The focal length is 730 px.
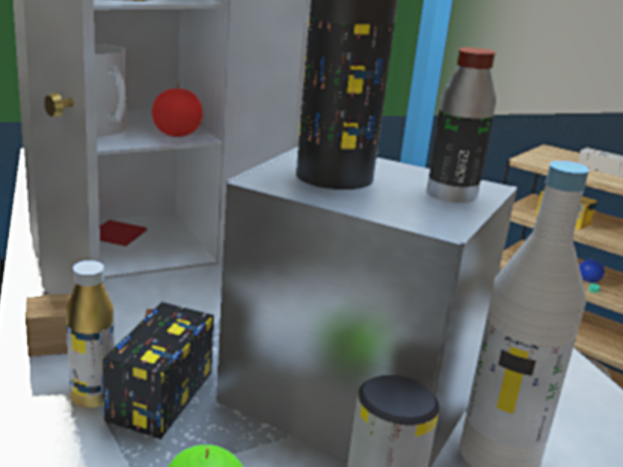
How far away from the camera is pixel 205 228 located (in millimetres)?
1115

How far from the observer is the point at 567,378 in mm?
909

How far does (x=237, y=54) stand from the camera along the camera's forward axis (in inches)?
37.68

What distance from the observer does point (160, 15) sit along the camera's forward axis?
1104 millimetres

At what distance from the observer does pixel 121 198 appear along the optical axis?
1.190m

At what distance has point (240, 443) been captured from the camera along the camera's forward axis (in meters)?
0.728

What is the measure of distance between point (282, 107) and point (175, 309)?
0.299 meters

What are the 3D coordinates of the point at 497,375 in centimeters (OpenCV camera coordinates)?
(16.5, 12.9, 69.9)

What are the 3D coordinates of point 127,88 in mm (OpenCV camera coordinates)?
(-288, -229, 1123)

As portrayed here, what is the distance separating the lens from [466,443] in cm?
74.7

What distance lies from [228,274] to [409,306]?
0.603 ft

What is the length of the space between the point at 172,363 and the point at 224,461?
13.6cm

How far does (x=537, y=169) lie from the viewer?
2111 millimetres

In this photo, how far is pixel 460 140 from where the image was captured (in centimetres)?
66.7

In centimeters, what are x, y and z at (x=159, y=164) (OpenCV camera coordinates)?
(-25.4, -11.5, 119.9)
